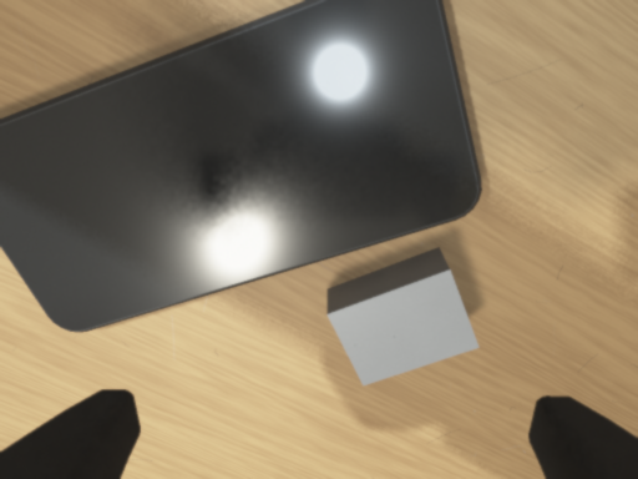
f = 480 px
the block at pixel (x=400, y=317) observed depth (centimeters): 16
the phone at pixel (x=237, y=160) observed depth (centimeters): 15
the spot at (x=411, y=104) observed depth (centimeters): 14
the spot at (x=436, y=107) observed depth (centimeters): 14
the spot at (x=155, y=181) observed depth (centimeters): 15
the spot at (x=96, y=361) observed depth (centimeters): 19
the block at pixel (x=400, y=317) / the phone at pixel (x=237, y=160) distance (centimeters): 7
